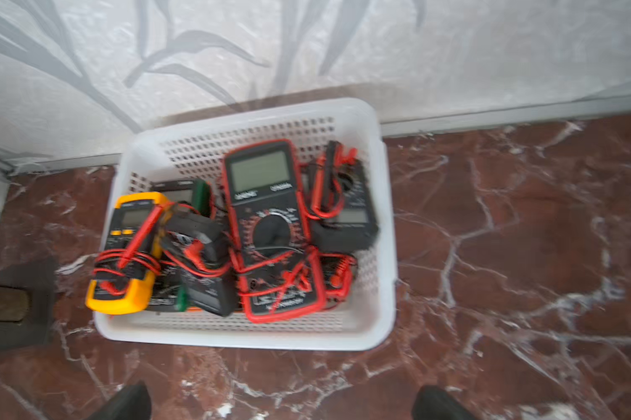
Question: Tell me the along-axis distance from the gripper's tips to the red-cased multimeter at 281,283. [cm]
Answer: 17.4 cm

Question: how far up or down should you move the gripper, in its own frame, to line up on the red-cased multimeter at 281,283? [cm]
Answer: 8.1 cm down

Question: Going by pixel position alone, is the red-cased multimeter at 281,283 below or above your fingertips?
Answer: Above

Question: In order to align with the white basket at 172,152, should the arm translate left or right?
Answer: Left

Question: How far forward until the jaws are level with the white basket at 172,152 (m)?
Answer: 0.365 m

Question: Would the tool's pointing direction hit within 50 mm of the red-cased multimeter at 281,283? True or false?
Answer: False

